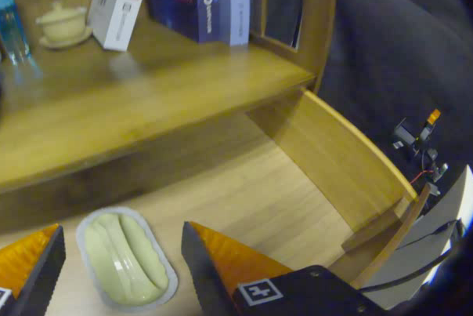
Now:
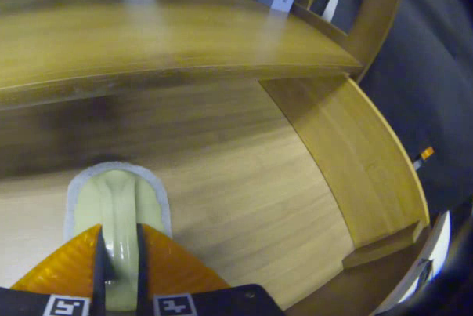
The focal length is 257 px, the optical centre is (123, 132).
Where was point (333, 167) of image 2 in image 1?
[312, 168]
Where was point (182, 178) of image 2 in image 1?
[183, 201]
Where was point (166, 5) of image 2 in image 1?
[146, 71]
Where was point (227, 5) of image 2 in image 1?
[194, 58]
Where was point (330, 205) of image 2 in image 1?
[317, 200]
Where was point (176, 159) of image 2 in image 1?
[177, 188]
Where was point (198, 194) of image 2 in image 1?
[197, 211]
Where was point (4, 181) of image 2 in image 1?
[53, 224]
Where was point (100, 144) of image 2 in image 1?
[119, 187]
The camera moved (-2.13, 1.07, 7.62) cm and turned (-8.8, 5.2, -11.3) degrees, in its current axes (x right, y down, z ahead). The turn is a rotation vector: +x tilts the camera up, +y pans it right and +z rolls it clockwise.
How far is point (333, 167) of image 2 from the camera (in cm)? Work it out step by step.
Match in image 1: (312, 168)
Lens distortion: too large to triangulate
Depth ≈ 19.4 cm
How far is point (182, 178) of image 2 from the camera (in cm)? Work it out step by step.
Match in image 1: (183, 201)
Lens distortion: too large to triangulate
Depth ≈ 20.3 cm
